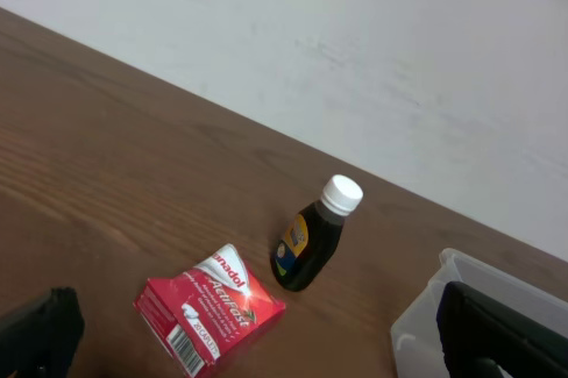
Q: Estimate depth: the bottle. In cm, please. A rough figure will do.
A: 33 centimetres
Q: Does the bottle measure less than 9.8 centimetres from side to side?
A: yes
